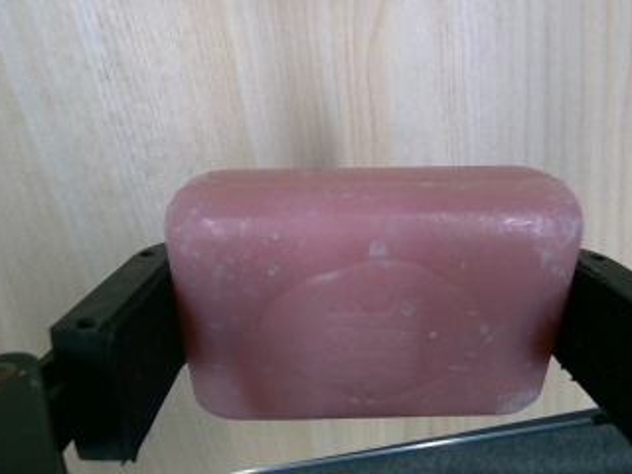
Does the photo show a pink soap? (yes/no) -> yes
